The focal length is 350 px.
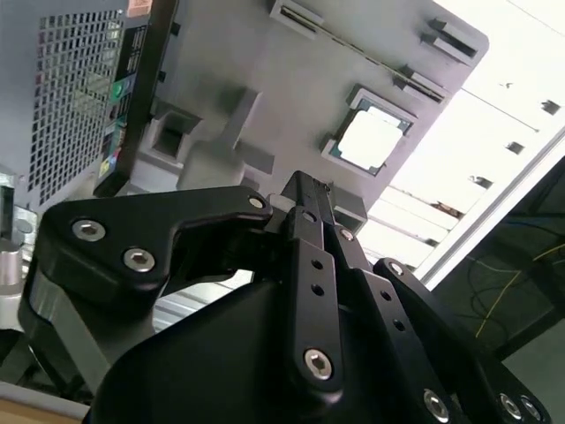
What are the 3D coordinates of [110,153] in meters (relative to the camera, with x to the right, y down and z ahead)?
(-0.142, -0.047, 0.290)

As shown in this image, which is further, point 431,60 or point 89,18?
point 431,60

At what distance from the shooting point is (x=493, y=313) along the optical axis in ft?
5.07

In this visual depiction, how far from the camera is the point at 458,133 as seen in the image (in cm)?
30.6

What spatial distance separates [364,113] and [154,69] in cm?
16.9

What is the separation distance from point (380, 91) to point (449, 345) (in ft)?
0.77

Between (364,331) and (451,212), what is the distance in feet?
1.00

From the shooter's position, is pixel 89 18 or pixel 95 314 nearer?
pixel 95 314

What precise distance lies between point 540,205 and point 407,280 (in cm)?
140.8

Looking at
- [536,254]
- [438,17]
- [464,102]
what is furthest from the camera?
[536,254]

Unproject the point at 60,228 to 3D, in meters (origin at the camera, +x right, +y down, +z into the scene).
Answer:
(-0.045, 0.004, 0.071)

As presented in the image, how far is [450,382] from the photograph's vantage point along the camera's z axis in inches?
3.58

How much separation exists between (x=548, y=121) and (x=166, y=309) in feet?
1.46

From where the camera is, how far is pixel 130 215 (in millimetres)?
84

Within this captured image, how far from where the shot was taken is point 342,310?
94 millimetres

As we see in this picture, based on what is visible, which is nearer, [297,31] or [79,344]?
[79,344]

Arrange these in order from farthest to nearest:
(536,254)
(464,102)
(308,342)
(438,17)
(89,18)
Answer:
(536,254) > (464,102) > (438,17) > (89,18) > (308,342)

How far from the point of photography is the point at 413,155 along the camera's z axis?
1.042ft

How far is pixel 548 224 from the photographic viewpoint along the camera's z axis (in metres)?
1.27

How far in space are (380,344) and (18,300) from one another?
0.21m

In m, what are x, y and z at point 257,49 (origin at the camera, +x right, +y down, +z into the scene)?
(-0.018, -0.124, 0.270)

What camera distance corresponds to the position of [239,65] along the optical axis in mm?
277

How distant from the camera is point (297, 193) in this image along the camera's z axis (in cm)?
15.0
